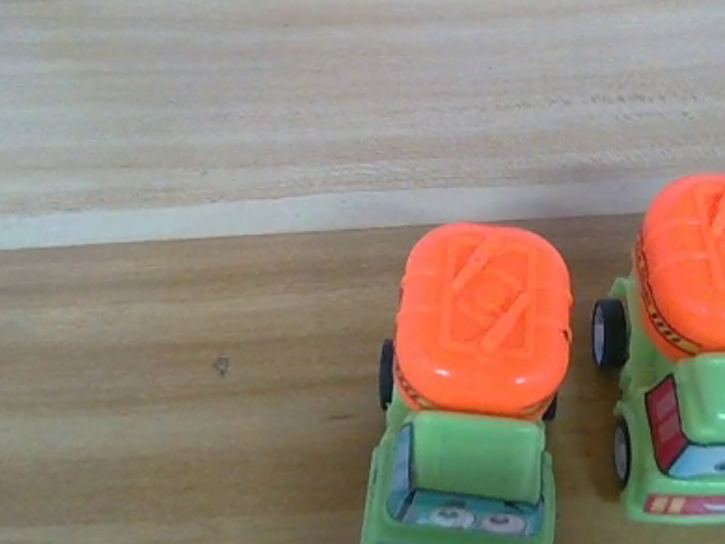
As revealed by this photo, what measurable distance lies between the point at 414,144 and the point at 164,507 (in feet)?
0.309

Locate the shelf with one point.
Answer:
(166, 399)

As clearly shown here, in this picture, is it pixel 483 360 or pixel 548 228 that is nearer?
pixel 483 360

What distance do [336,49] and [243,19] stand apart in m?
0.029

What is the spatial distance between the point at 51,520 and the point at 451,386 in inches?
3.07

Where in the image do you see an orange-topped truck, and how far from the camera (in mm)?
[470, 408], 99 mm

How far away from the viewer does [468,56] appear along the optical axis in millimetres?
185

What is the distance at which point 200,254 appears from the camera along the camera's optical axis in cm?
15.8

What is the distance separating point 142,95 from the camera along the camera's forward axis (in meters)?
0.188

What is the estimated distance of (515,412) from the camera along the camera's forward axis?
0.099 m

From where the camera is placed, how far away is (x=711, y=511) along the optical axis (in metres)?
0.110

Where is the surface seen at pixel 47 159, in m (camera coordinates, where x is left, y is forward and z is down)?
(0.072, 0.178, -0.026)

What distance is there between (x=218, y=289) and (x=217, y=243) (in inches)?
0.47

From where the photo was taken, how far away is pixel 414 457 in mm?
98

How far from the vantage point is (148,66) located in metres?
0.194

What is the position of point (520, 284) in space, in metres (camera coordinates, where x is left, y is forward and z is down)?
(-0.023, 0.104, 0.002)

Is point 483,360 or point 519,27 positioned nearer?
point 483,360

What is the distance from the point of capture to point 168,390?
140mm

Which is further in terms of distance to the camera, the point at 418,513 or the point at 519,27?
the point at 519,27
